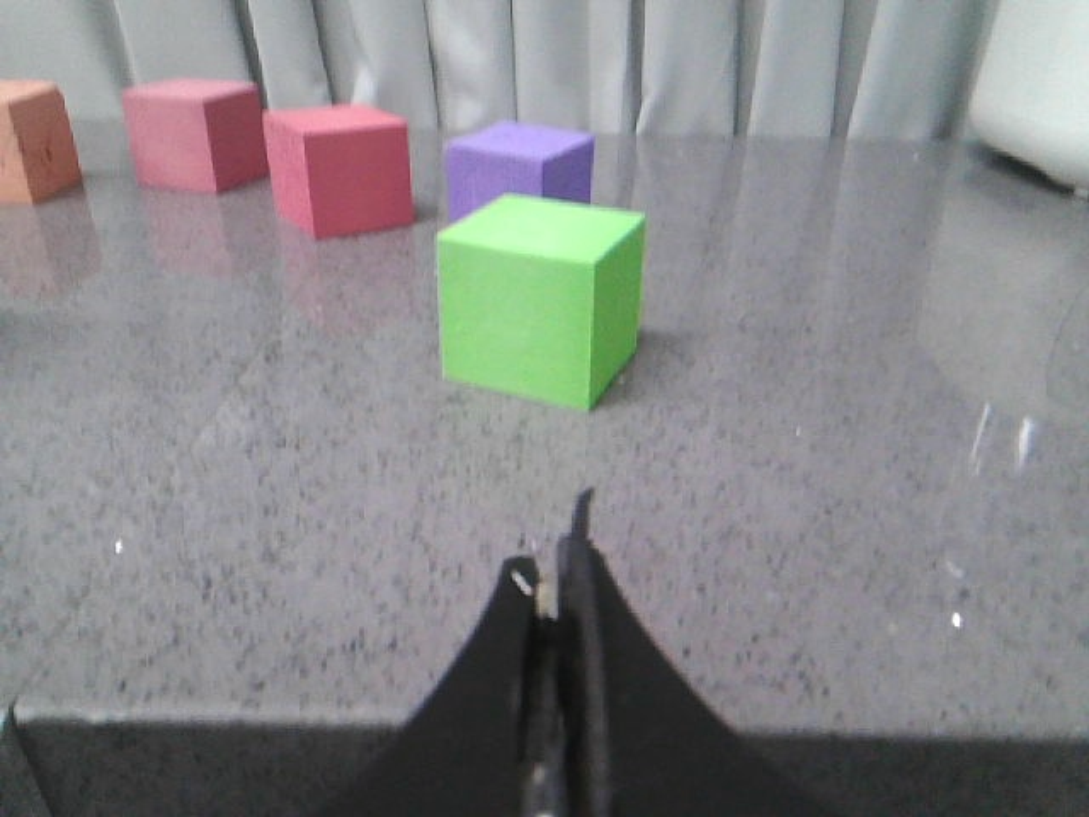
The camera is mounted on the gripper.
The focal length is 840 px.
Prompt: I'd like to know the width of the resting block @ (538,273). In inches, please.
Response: 3.2

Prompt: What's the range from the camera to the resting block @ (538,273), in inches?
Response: 11.4

